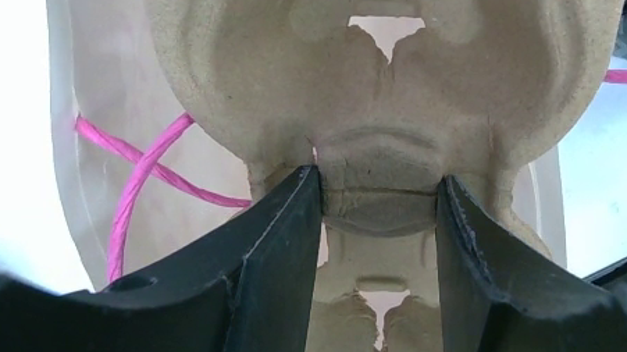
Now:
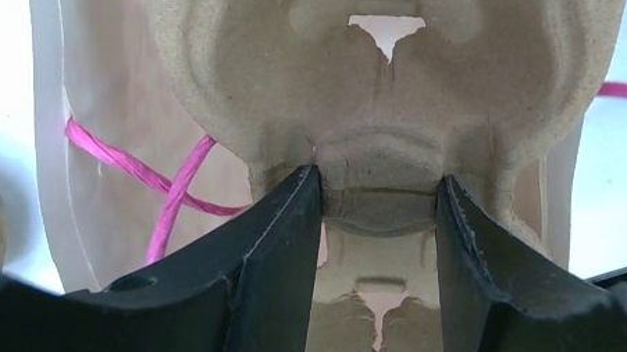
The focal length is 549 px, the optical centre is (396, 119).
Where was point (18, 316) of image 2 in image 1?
on the gripper
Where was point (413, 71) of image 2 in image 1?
moved
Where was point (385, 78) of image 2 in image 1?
moved
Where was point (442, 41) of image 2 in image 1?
moved
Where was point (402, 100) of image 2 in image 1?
moved
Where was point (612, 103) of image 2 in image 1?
hidden
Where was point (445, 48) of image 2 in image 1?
moved
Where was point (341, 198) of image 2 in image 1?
moved
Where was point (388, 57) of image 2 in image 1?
moved
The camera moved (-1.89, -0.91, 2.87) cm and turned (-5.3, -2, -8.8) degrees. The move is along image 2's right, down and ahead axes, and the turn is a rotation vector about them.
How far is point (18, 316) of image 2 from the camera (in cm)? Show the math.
In image 1: it moves with the camera, so can't triangulate
Depth ≈ 3.6 cm
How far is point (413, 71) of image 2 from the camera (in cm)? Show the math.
In image 1: it moved, so can't triangulate
Depth ≈ 14.9 cm
